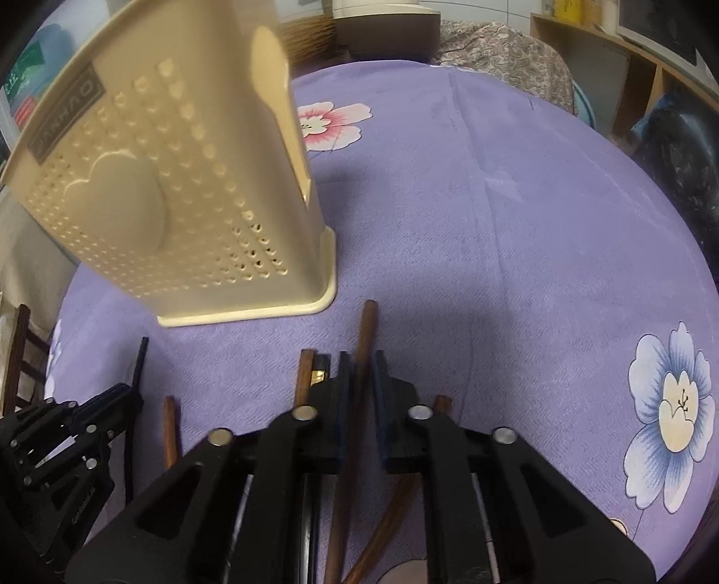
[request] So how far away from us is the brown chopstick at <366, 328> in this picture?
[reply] 137 millimeters.
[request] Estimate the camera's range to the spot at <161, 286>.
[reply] 120 millimeters.
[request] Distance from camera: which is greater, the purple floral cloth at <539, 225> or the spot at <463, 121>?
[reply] The spot at <463, 121>.
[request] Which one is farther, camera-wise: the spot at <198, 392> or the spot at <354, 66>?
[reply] The spot at <354, 66>.
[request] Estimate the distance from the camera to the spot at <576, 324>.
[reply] 121 millimeters.
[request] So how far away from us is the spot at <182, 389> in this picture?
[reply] 133 millimeters.
